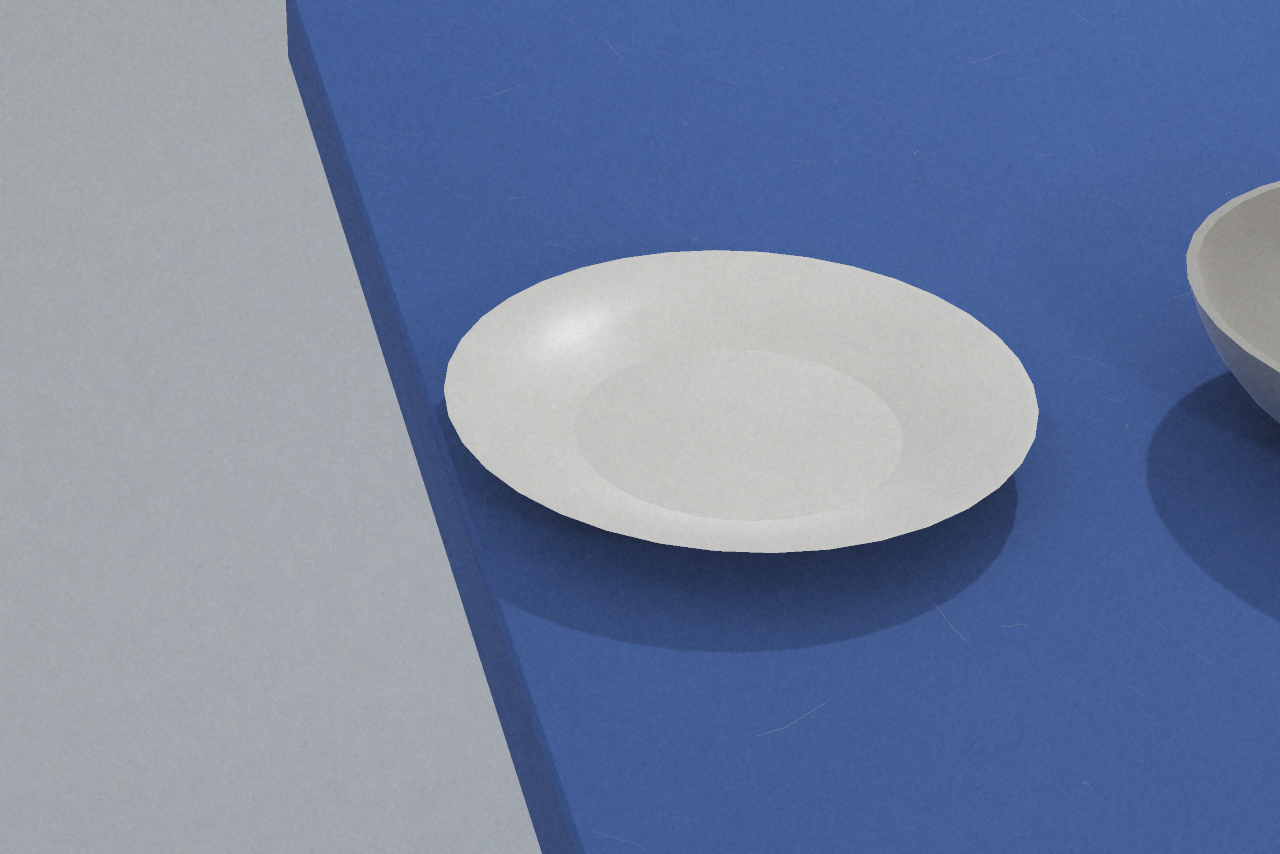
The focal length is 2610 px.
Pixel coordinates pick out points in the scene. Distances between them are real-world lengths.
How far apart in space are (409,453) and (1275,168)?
109.3 cm

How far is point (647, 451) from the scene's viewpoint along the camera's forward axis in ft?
2.217

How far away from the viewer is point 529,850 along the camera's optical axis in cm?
150.2

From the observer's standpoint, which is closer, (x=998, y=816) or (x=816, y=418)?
(x=998, y=816)

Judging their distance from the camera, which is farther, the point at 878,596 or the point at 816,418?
the point at 816,418

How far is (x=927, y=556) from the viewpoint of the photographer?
2.116 feet

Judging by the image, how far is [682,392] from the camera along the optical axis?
70.2cm

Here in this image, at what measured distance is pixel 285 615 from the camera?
5.553 feet

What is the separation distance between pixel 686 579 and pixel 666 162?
0.768 ft

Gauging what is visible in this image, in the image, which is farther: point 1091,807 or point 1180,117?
point 1180,117

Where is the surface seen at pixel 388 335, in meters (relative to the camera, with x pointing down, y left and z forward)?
(-0.027, 0.074, 0.762)

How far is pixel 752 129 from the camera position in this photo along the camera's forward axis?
85.7 cm

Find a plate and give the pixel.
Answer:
(741, 401)

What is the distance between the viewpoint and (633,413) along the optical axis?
2.270ft

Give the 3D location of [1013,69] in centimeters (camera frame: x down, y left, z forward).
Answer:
(-12.4, -13.0, 90.6)

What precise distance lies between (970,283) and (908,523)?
0.160m

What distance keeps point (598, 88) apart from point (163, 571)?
926mm

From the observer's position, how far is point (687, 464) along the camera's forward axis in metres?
0.671
